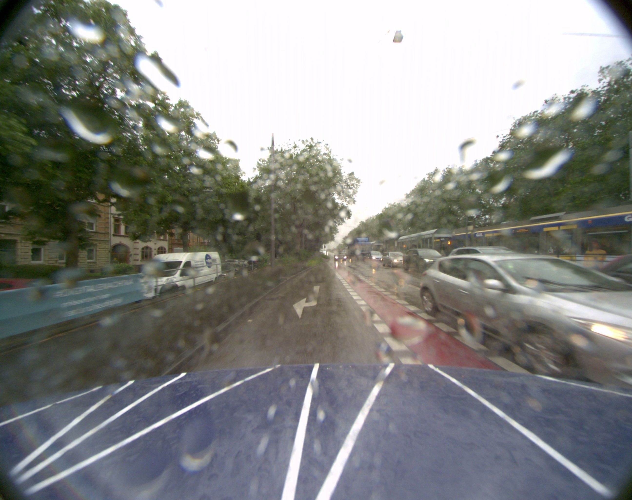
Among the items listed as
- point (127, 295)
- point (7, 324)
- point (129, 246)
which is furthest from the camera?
point (129, 246)

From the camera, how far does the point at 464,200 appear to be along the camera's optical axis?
128ft

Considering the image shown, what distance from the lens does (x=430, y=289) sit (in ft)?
16.4

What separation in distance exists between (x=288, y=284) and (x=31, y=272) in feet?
66.5

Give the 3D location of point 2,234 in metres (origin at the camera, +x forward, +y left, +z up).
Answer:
(18.64, 26.41, 1.52)

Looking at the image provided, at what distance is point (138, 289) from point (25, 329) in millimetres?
2326

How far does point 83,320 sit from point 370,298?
7582 mm

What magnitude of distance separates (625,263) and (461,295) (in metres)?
10.9

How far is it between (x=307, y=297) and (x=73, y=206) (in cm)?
1440

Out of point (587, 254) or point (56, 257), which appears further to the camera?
point (56, 257)

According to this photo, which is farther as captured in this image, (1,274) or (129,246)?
(129,246)

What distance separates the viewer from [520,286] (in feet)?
12.9

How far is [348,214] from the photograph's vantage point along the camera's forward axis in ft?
133

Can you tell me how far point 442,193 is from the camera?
44888mm

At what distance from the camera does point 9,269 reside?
14.0m

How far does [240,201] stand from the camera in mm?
24540

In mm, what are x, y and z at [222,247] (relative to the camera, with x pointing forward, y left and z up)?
(32562, 13837, 754)

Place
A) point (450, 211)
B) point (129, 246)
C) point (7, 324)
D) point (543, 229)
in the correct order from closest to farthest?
point (7, 324) → point (543, 229) → point (129, 246) → point (450, 211)

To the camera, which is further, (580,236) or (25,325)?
(580,236)

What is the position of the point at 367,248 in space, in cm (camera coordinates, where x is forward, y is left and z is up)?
(3544, -800, 60)

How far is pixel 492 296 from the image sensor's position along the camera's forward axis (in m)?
3.20

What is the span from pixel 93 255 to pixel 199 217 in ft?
57.7

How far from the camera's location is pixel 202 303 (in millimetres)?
6876
